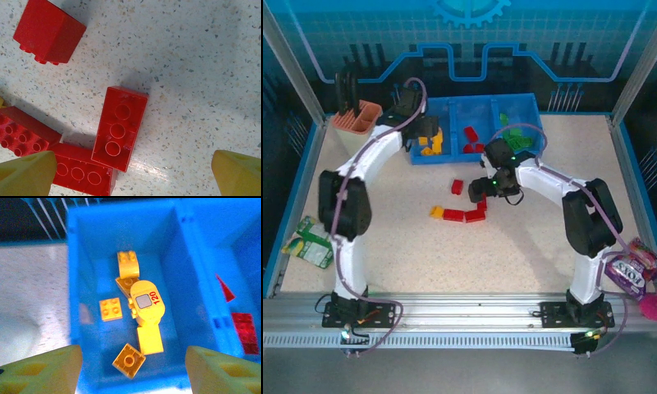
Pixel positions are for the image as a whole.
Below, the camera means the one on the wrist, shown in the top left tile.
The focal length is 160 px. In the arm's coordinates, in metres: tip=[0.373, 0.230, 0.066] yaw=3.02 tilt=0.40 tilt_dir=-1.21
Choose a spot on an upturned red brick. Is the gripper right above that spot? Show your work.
Upturned red brick: at (119, 128)
Where the gripper would land: (144, 131)
Offset right in the picture ≈ -0.017 m
Offset up in the picture ≈ 0.008 m
Picture right, in the arm's axes = (cos(yaw), sin(yaw)) = (cos(3.02), sin(3.02)) = (-0.993, 0.121)
Picture up, in the arm's axes = (-sin(yaw), cos(yaw)) = (-0.121, -0.993)
Move = offset right · picture right + offset up · picture up = -0.017 · (-0.993, 0.121) + 0.008 · (-0.121, -0.993) = (0.016, -0.010) m
New position = tip + move = (0.373, 0.230) + (0.016, -0.010) = (0.389, 0.220) m
Length of the move = √(0.016² + (-0.010)²) = 0.019 m
Lined up (within 0.02 m)? 0.019 < 0.02, so yes
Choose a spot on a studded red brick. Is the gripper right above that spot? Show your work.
Studded red brick: at (20, 136)
Where the gripper would land: (144, 131)
Offset right in the picture ≈ -0.112 m
Offset up in the picture ≈ -0.005 m
Picture right, in the arm's axes = (cos(yaw), sin(yaw)) = (cos(3.02), sin(3.02)) = (-0.993, 0.121)
Picture up, in the arm's axes = (-sin(yaw), cos(yaw)) = (-0.121, -0.993)
Move = offset right · picture right + offset up · picture up = -0.112 · (-0.993, 0.121) + (-0.005) · (-0.121, -0.993) = (0.112, -0.009) m
New position = tip + move = (0.373, 0.230) + (0.112, -0.009) = (0.485, 0.221) m
Length of the move = √(0.112² + (-0.009)²) = 0.112 m
Lined up (within 0.02 m)? 0.112 ≥ 0.02, so no
